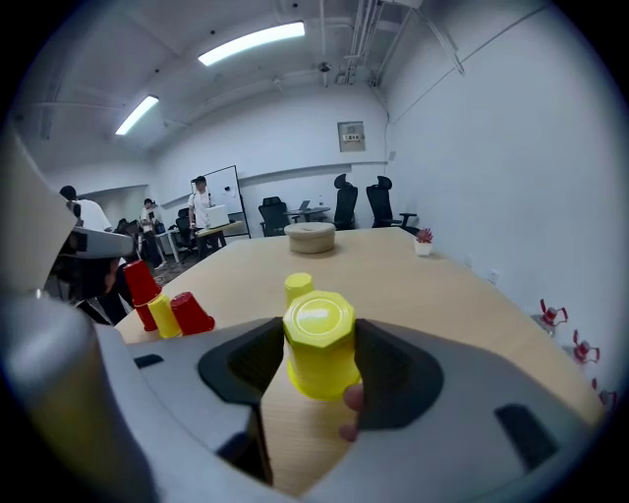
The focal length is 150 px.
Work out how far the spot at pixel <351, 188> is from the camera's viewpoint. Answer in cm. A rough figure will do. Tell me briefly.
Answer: Along the camera's viewing axis, the spot at pixel <351, 188> is 175cm out.
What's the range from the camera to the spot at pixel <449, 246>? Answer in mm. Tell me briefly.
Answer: The spot at pixel <449, 246> appears at a camera distance of 1268mm.
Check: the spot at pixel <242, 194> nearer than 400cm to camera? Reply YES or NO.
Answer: YES
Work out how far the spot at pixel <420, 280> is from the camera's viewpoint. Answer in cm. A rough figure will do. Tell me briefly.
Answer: The range from the camera to the spot at pixel <420, 280> is 32cm.
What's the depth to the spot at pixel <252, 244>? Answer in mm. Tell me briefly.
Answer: The spot at pixel <252, 244> appears at a camera distance of 755mm.
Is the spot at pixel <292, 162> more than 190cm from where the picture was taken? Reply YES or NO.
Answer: YES
